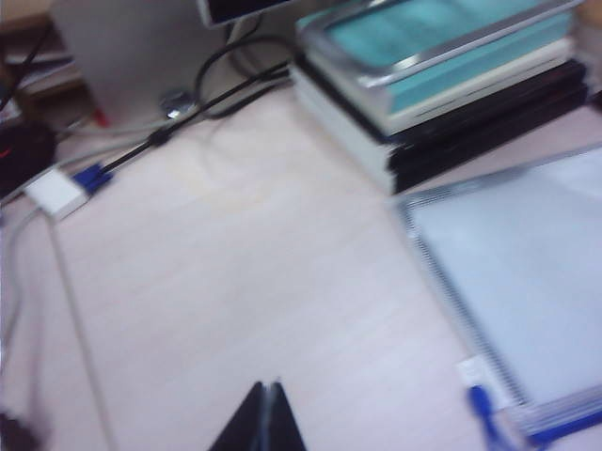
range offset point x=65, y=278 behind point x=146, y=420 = 3.3 inches
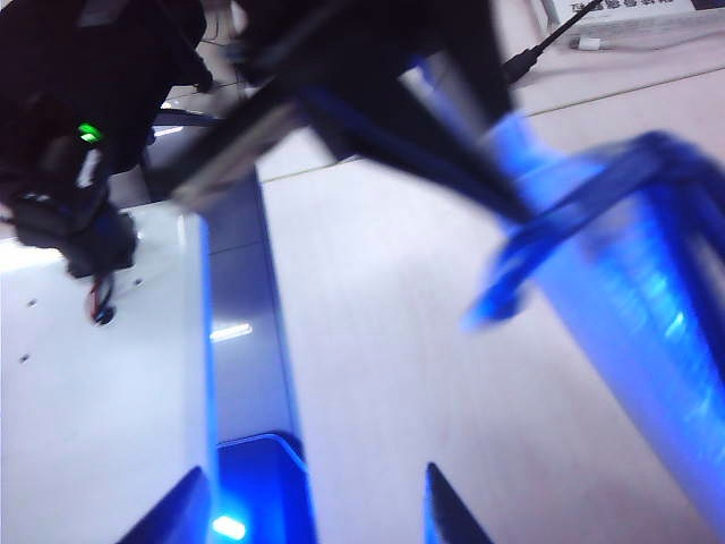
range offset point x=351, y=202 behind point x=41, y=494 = 3.7 inches
